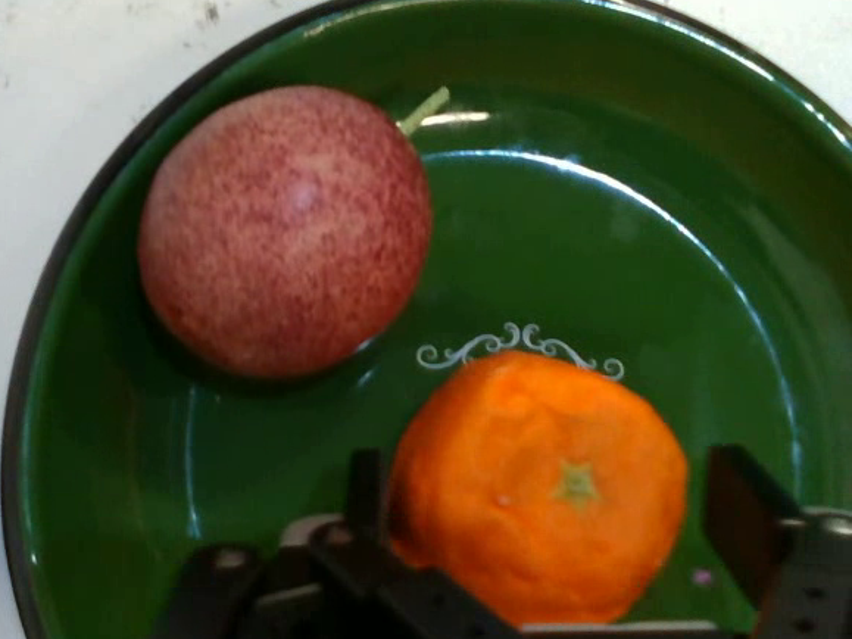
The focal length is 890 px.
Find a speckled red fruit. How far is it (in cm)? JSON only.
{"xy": [287, 226], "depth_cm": 17.4}
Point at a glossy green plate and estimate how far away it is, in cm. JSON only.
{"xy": [617, 198], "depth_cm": 24.1}
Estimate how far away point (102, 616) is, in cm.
18.9
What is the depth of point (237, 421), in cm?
21.9
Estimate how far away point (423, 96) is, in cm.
23.6
